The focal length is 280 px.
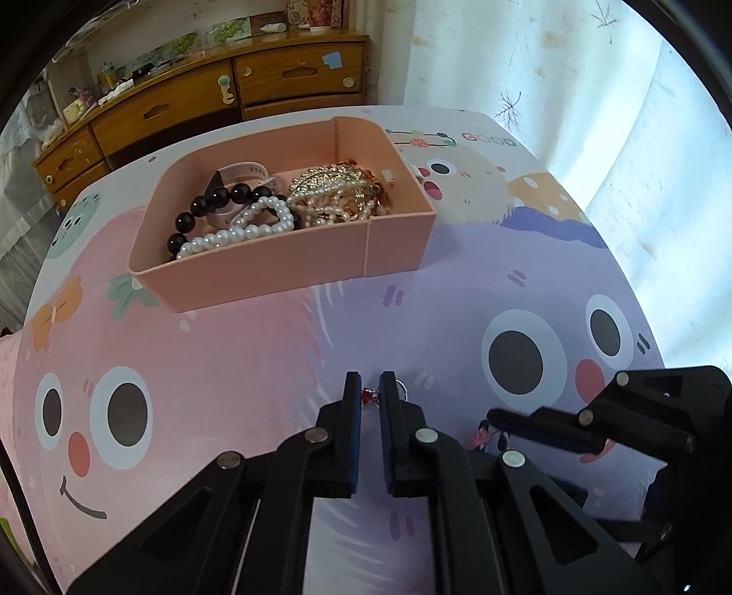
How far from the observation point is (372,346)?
0.152m

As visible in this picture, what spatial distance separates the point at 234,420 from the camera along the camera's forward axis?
129mm

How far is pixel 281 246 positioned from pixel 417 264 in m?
0.084

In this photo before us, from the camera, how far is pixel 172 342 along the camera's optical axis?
147mm

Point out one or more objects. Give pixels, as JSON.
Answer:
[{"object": "small red-stoned ring", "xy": [368, 396]}]

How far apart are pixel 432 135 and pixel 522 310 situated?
0.228 m

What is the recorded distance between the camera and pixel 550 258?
193mm

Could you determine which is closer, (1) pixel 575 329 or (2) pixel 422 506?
(2) pixel 422 506

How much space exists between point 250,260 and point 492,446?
160 mm

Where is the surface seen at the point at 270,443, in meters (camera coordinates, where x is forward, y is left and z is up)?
(0.125, 0.048, -0.067)

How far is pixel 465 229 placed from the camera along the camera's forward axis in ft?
0.652

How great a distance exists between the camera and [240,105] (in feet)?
1.833

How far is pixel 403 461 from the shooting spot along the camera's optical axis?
7.1 centimetres

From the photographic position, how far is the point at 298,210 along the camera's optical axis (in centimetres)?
17.3

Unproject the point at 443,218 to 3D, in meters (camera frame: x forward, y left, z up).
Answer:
(0.203, -0.061, 0.071)

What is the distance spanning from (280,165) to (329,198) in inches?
2.90

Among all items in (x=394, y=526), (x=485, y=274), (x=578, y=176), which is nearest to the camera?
(x=394, y=526)

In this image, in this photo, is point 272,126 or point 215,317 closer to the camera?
point 215,317
